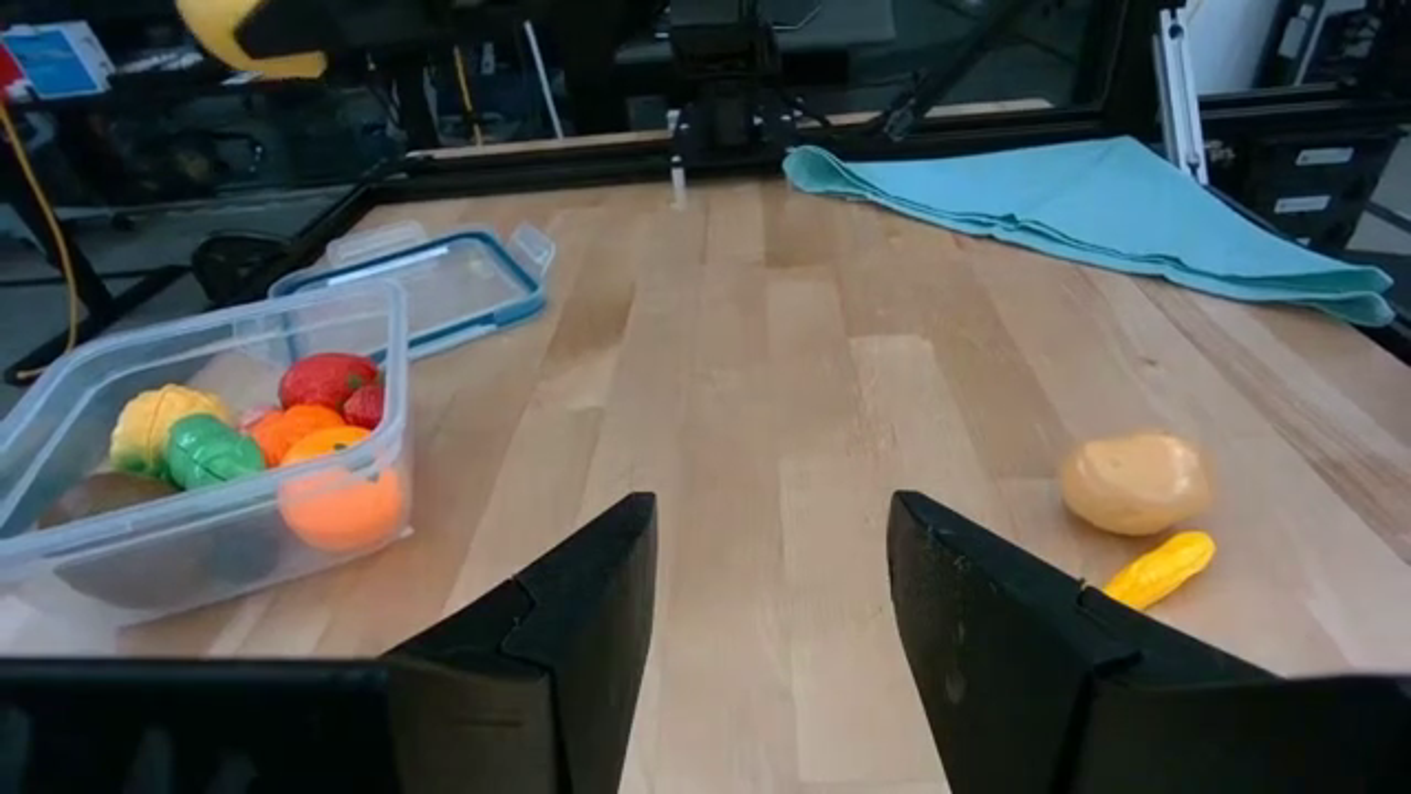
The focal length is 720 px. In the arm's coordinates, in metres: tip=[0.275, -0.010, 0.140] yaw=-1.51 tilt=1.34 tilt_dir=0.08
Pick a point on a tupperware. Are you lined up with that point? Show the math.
Tupperware: at (135, 563)
Going straight down, the gripper lands: below the image
Offset right in the image ≈ -0.236 m
Offset up in the image ≈ 0.107 m
Image right, in the arm's axes = (cos(yaw), sin(yaw)) = (cos(-1.51), sin(-1.51)) = (0.061, -0.998)
Image up, in the arm's axes = (-sin(yaw), cos(yaw)) = (0.998, 0.061)
Move = offset right * image right + offset up * image up = -0.236 * (0.061, -0.998) + 0.107 * (0.998, 0.061) = (0.092, 0.242) m
Target = tip + move = (0.275, -0.010) + (0.092, 0.242) = (0.367, 0.232) m
Distance to move = sqrt(0.092^2 + 0.242^2) = 0.259 m
Lined up (within 0.02 m)? 0.259 >= 0.02, so no
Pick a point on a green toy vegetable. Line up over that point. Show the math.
Green toy vegetable: at (212, 455)
Going straight down, the gripper lands: below the image
Offset right in the image ≈ -0.233 m
Offset up in the image ≈ 0.158 m
Image right, in the arm's axes = (cos(yaw), sin(yaw)) = (cos(-1.51), sin(-1.51)) = (0.061, -0.998)
Image up, in the arm's axes = (-sin(yaw), cos(yaw)) = (0.998, 0.061)
Move = offset right * image right + offset up * image up = -0.233 * (0.061, -0.998) + 0.158 * (0.998, 0.061) = (0.143, 0.242) m
Target = tip + move = (0.275, -0.010) + (0.143, 0.242) = (0.418, 0.232) m
Distance to move = sqrt(0.143^2 + 0.242^2) = 0.281 m
Lined up to begin with (within 0.02 m)? 0.281 >= 0.02, so no
